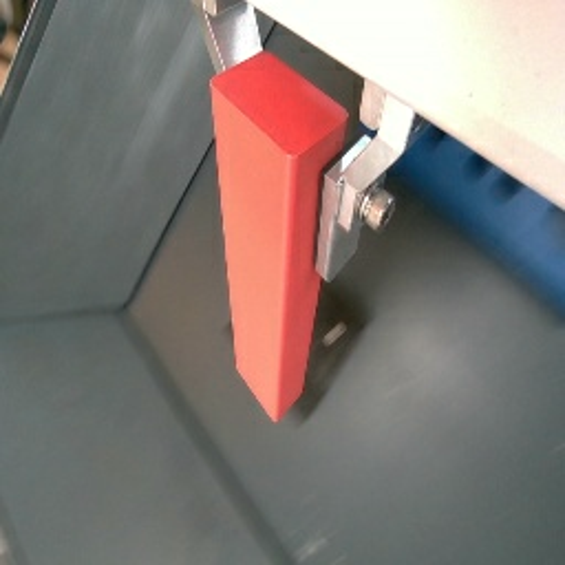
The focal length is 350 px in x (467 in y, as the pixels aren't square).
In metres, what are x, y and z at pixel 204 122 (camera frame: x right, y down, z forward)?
(-0.093, -0.155, 0.444)

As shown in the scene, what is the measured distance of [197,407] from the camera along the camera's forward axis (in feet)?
1.485

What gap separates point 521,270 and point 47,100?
51.7cm

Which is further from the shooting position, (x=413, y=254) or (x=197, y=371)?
(x=197, y=371)

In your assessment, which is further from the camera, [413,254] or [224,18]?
[413,254]

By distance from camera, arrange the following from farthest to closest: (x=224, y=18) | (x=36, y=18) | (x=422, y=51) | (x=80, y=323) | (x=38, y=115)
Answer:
1. (x=80, y=323)
2. (x=38, y=115)
3. (x=36, y=18)
4. (x=224, y=18)
5. (x=422, y=51)

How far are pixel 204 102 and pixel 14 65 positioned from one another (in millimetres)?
215

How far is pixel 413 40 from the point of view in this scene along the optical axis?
6.6 centimetres

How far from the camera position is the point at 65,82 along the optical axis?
40.0 centimetres

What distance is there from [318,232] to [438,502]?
31.4 cm

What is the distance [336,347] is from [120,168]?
0.319m

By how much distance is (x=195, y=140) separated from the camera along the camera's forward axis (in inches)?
17.65

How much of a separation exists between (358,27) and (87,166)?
0.447 m

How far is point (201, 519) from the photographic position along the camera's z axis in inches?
15.54

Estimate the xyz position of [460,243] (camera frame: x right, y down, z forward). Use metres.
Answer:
(0.183, -0.029, 0.340)

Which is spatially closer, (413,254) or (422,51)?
(422,51)

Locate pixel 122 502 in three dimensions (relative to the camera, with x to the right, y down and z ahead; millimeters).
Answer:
(-176, 189, 391)

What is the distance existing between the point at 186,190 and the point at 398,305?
0.977ft

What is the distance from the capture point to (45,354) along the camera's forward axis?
45.7 centimetres

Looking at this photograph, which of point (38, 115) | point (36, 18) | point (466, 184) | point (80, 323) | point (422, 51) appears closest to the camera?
point (422, 51)

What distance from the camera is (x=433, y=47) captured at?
0.064 m

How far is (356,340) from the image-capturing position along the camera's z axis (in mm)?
369

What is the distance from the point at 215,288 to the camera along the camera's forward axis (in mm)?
449
